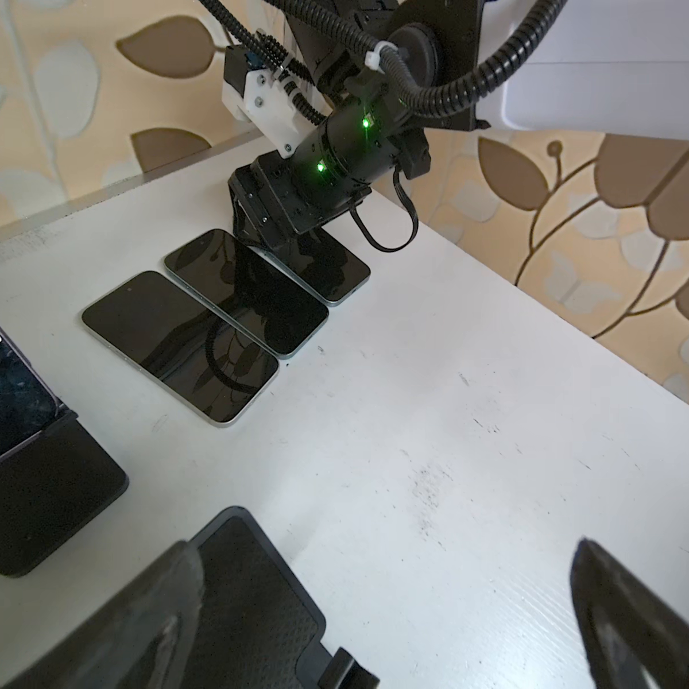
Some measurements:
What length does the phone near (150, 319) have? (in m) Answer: 0.147
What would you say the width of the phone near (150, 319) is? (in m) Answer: 0.068
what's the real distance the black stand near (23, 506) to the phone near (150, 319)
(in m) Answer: 0.141
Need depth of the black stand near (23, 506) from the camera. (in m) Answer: 0.229
